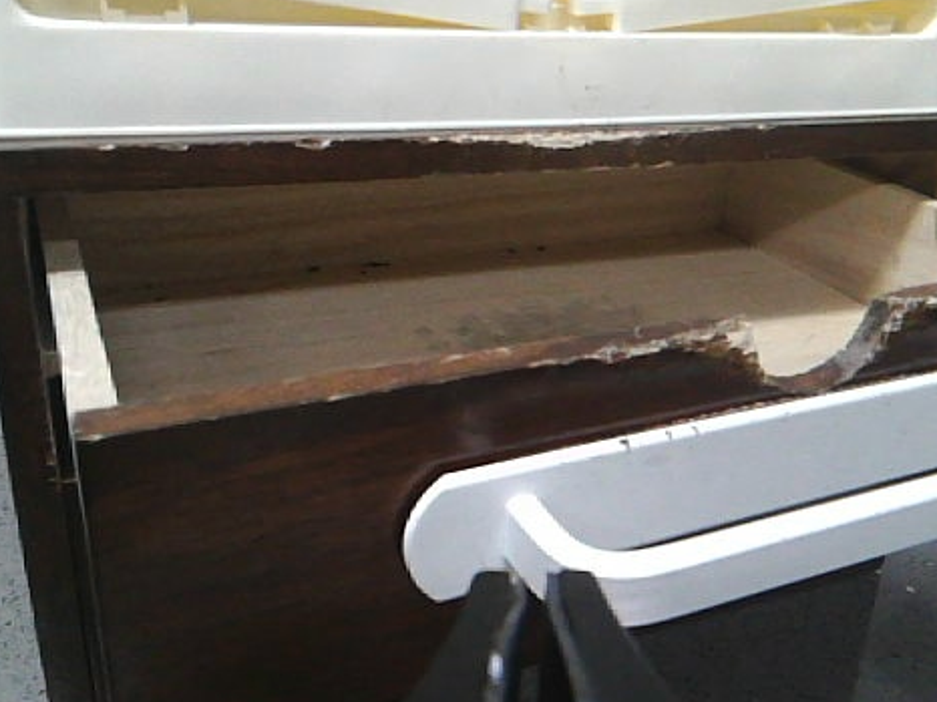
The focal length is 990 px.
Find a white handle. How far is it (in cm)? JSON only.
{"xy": [905, 461], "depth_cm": 19.8}
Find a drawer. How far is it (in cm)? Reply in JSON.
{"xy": [288, 334], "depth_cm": 35.0}
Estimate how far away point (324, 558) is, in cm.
16.4
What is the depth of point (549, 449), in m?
0.17
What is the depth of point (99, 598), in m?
0.15
